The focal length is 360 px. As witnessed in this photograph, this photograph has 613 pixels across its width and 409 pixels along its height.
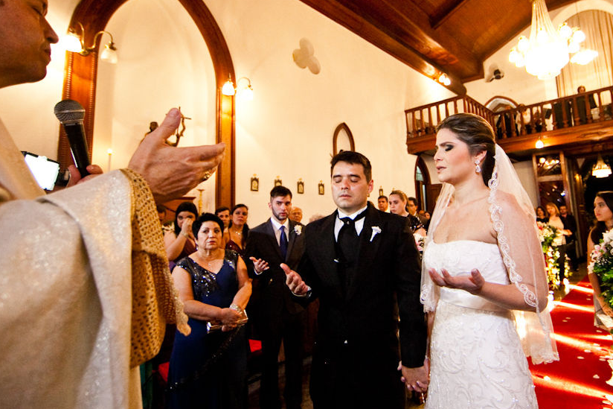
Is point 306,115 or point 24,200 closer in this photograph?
point 24,200

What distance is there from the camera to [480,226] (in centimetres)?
172

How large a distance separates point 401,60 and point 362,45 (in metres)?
1.89

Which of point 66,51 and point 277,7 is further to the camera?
point 277,7

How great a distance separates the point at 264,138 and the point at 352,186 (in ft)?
15.9

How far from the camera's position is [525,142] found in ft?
32.8

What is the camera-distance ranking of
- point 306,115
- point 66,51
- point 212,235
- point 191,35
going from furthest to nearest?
1. point 306,115
2. point 191,35
3. point 66,51
4. point 212,235

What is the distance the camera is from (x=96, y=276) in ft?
2.33

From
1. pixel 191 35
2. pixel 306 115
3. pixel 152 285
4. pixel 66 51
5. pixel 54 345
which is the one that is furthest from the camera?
pixel 306 115

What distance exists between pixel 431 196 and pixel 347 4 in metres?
6.34

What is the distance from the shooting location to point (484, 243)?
1675mm

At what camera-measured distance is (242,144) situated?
6.42 meters

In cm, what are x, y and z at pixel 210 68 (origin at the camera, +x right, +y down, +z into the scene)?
(-164, -243, 641)

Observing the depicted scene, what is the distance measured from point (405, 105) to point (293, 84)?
15.1 feet

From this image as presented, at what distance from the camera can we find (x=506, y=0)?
413 inches

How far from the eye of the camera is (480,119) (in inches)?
73.0

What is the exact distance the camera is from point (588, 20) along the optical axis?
10744 millimetres

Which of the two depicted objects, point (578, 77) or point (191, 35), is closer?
point (191, 35)

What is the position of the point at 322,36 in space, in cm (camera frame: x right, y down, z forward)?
(40, -392, 802)

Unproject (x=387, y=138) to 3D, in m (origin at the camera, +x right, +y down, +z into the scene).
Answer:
(2.35, -1.92, 9.85)

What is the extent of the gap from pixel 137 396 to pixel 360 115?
8.73 meters

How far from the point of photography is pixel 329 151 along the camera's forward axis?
26.6ft

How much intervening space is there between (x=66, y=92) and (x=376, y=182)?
6.68 metres
